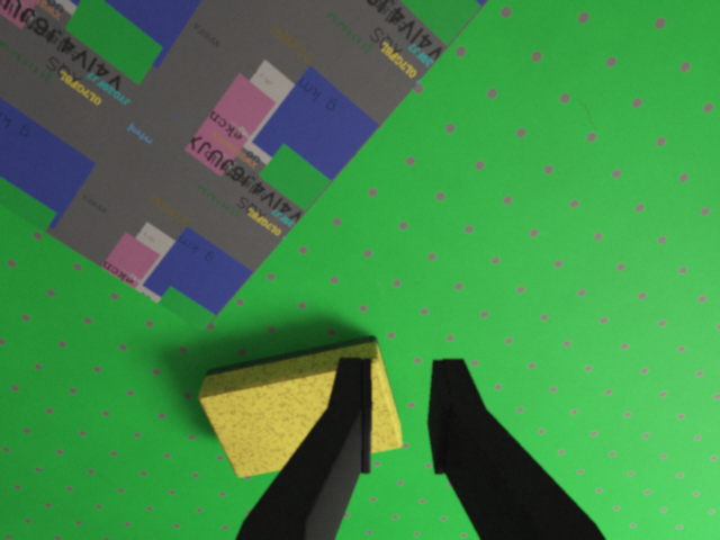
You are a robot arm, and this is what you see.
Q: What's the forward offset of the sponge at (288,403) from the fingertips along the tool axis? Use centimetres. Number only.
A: 14.9
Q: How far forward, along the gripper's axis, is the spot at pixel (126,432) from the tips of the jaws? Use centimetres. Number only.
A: 17.4
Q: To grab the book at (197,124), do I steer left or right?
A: left
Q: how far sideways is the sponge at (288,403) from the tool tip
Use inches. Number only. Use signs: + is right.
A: -2.0
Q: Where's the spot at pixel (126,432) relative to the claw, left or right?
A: left
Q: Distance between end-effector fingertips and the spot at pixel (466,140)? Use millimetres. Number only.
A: 183
